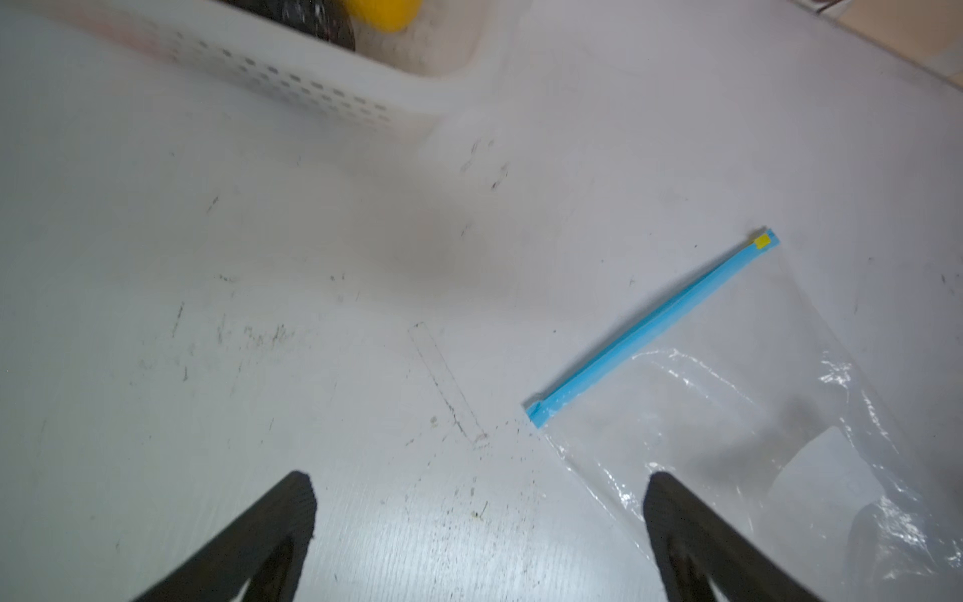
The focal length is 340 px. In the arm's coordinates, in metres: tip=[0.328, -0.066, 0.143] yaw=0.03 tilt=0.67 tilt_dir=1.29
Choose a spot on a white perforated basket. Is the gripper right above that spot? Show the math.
White perforated basket: pixel (352, 86)
Spot straight below the gripper: (429, 420)
Error right in the image ≈ -0.043 m
Error up in the image ≈ 0.134 m
Image right, in the arm's axes = (cos(yaw), sin(yaw)) = (cos(0.03), sin(0.03)) = (1.000, 0.030)
Image up, in the arm's axes = (-sin(yaw), cos(yaw)) = (-0.030, 1.000)
Move = error right × image right + error up × image up = -0.043 × (1.000, 0.030) + 0.134 × (-0.030, 1.000) = (-0.047, 0.133) m
New position = tip + move = (0.328, -0.066) + (-0.047, 0.133) = (0.281, 0.067) m
Length of the move = √((-0.047)² + 0.133²) = 0.141 m
Lined up (within 0.02 m)? 0.141 ≥ 0.02, so no
